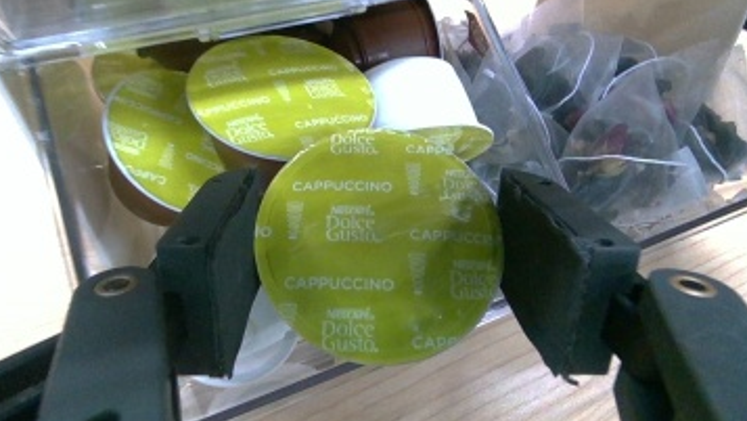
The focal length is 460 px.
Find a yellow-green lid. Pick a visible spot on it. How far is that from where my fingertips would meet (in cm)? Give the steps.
Where the fingertips would meet: pixel (369, 190), depth ≈ 10.8 cm
Yellow-green lid: pixel (377, 244), depth ≈ 8.6 cm
Ahead = object depth - fingertip depth = 8.6 - 10.8 = -2.2 cm
Right of the fingertips ≈ 0.1 cm
Down from the fingertips ≈ 1.1 cm
Distance = √(ahead² + right² + down²) = √((-2.2)² + 0.1² + 1.1²) = 2.5 cm
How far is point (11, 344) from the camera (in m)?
0.186
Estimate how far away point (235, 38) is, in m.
0.137
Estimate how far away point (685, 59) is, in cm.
18.5
